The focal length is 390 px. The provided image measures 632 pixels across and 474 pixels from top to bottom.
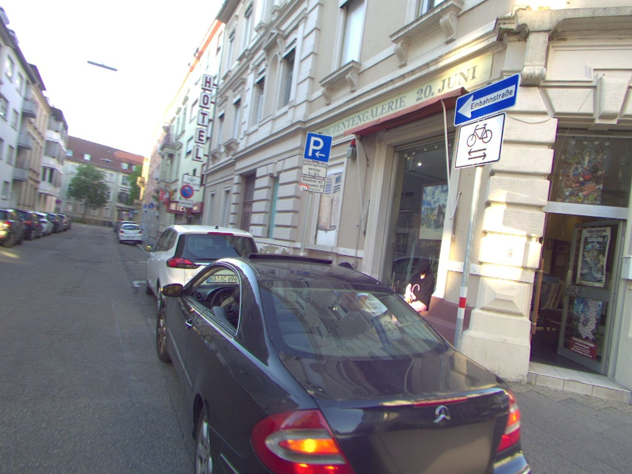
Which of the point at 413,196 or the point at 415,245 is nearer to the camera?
the point at 415,245

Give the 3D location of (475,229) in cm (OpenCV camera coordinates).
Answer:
(236, -11, 578)

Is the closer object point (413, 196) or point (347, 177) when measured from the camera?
point (347, 177)

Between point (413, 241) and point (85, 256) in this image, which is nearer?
point (413, 241)

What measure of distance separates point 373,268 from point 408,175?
3.02 meters

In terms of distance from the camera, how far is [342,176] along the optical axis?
9442mm

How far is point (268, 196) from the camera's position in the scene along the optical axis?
43.2ft

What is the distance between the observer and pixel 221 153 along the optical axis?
794 inches

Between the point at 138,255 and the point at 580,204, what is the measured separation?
20.9 meters

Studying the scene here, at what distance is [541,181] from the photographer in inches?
206

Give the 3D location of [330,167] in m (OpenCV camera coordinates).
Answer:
(0.23, -1.05, 6.21)

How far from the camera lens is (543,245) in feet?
17.1

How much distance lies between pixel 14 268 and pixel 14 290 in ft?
12.3

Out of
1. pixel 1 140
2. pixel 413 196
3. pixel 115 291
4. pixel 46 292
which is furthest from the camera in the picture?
pixel 1 140

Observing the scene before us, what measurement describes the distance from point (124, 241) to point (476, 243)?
29.1 meters

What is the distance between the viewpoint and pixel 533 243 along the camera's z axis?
5284 mm

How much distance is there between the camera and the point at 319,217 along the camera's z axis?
10151 mm

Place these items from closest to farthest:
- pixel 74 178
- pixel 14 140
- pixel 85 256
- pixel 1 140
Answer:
pixel 85 256
pixel 1 140
pixel 14 140
pixel 74 178

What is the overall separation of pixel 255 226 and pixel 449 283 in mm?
8932

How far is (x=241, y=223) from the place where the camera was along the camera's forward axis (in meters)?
16.4

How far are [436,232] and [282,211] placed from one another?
556 cm

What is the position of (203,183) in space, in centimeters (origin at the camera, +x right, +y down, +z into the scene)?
(-717, -326, 2489)

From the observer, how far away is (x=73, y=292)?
8.09 metres
